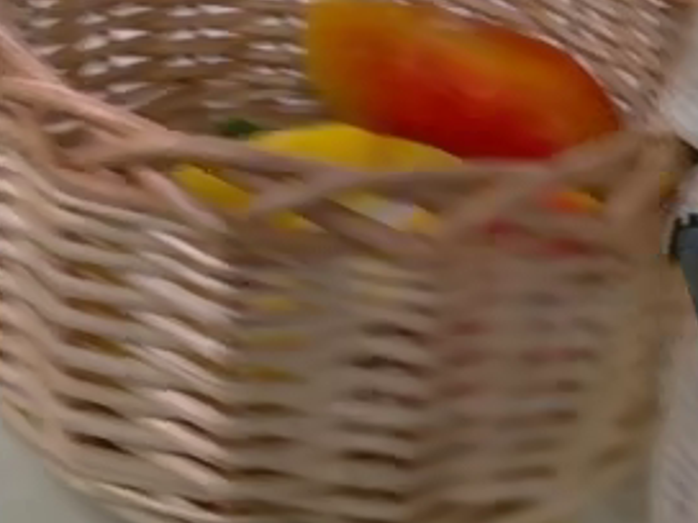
Looking through the camera, the spot at pixel (322, 16) is about 325 mm away.
The camera is separated from the spot at pixel (183, 398) by 204 mm.
Of the spot at pixel (478, 206) and the spot at pixel (637, 34), the camera is closer to the spot at pixel (478, 206).
